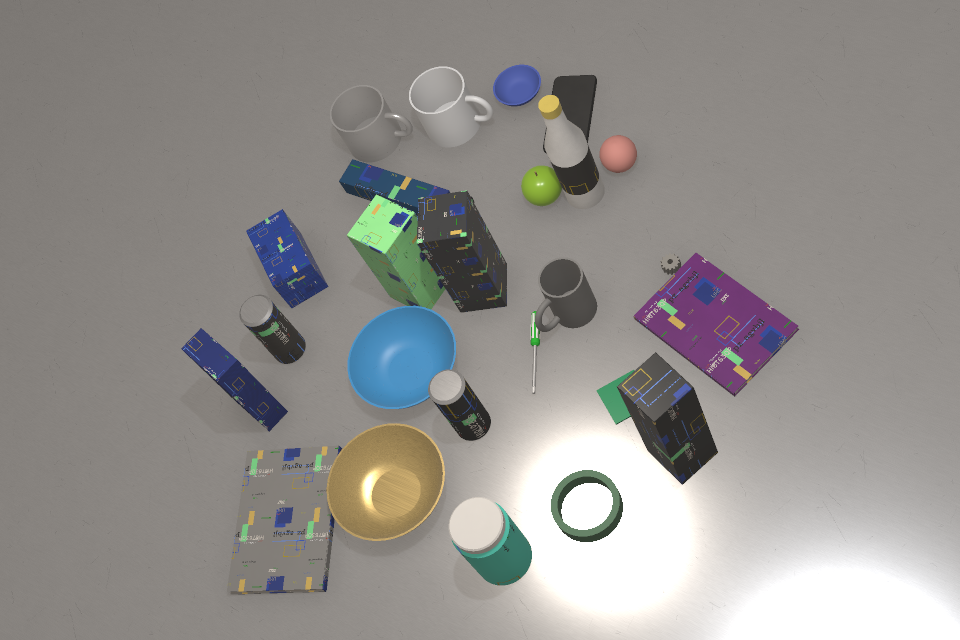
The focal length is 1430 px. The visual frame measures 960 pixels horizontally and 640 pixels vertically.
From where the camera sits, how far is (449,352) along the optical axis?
2091 millimetres

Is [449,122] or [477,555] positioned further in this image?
[449,122]

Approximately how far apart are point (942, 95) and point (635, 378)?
0.697 metres

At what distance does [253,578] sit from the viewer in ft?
6.627

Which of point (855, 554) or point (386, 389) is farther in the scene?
point (386, 389)

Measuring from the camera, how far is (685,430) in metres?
1.810

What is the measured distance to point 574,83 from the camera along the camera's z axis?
7.460ft

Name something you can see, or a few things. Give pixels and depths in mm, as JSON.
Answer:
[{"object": "screwdriver", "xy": [535, 344], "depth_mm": 2068}, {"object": "jar", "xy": [490, 541], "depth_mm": 1803}]

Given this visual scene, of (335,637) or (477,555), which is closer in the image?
(477,555)

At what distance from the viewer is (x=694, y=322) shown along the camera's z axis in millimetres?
2011

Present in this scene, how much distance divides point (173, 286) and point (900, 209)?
1.142 metres

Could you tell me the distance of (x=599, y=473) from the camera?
193.1cm

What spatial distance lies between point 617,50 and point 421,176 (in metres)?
0.374

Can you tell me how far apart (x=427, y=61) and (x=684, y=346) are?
0.722 meters

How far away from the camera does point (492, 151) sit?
226.8 centimetres

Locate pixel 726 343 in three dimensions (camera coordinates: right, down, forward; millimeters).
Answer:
(343, 33, 1982)

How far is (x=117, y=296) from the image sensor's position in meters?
2.351

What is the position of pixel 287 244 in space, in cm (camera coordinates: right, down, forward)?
(-29.7, -11.7, 220.3)
